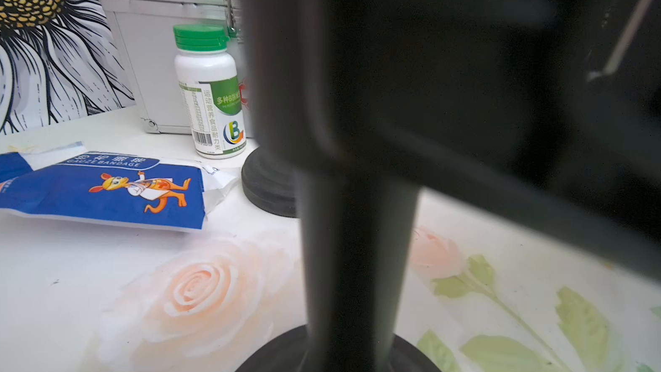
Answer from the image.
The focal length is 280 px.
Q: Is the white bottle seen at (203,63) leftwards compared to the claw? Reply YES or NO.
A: YES
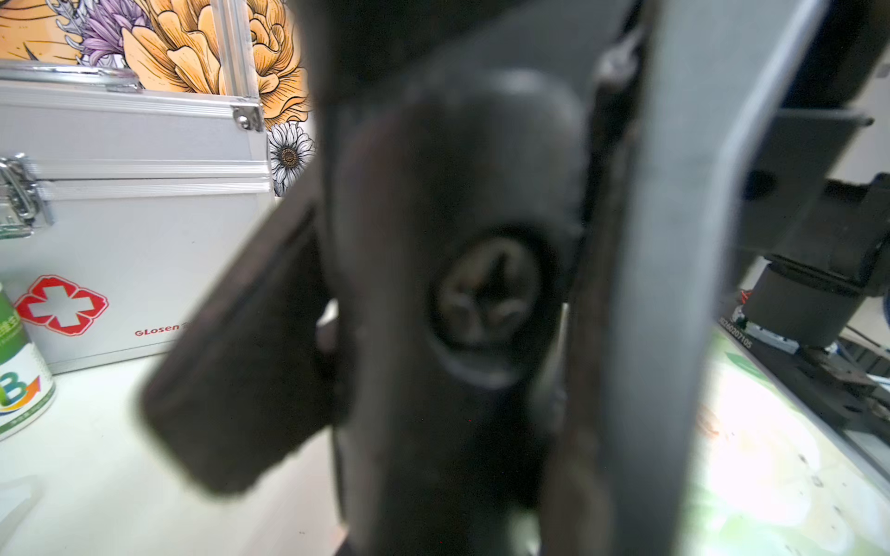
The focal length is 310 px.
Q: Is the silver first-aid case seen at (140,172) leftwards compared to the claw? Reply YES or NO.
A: YES
